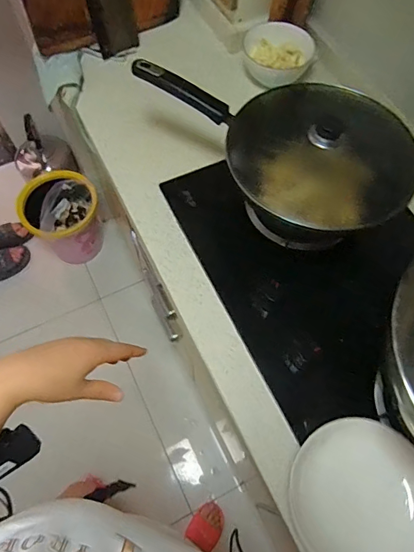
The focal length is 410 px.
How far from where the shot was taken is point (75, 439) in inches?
58.59

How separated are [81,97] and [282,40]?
0.47m

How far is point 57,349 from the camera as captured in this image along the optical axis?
421mm

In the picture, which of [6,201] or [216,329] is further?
[6,201]

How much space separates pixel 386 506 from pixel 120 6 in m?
1.11

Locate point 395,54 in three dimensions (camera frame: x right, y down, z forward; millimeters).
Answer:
(415, -487, 919)

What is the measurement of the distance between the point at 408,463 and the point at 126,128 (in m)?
0.84

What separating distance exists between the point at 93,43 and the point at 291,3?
46.3cm

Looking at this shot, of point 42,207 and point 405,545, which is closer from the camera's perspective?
point 405,545

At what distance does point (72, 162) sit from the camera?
1.77 meters

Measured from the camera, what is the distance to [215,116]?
2.329 ft

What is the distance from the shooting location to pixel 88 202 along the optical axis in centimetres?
159.3

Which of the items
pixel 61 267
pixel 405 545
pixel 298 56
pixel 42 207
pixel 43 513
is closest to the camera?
pixel 43 513

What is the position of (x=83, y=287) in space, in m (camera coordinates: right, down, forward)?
(-0.535, 0.053, 1.788)

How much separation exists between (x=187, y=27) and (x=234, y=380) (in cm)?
90.7

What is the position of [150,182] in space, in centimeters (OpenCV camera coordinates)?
(-11.2, -18.5, 82.4)

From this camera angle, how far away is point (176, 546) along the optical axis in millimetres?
341

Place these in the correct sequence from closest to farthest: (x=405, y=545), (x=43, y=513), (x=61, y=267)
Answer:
(x=43, y=513) < (x=405, y=545) < (x=61, y=267)

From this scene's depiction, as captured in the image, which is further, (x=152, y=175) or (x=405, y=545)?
(x=152, y=175)

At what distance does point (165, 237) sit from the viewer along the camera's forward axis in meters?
0.77

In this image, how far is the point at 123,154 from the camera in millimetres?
879

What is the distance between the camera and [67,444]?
1.47 meters

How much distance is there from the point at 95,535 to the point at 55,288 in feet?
5.19
